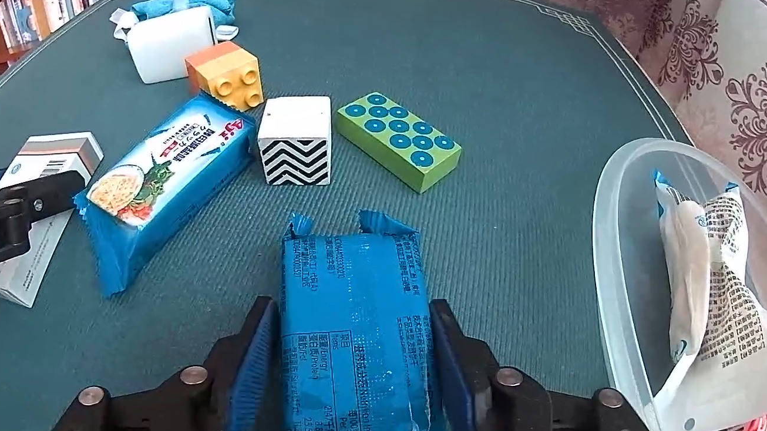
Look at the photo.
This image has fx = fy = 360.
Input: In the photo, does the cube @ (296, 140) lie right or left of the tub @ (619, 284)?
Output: Left
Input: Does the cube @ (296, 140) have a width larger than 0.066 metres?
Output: No
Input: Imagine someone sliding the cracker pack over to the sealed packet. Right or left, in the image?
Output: Right
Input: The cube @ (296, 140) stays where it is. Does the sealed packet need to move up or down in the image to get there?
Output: Up
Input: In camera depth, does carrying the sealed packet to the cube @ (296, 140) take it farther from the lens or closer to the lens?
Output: Farther
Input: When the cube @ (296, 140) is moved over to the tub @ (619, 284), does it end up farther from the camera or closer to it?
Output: Closer
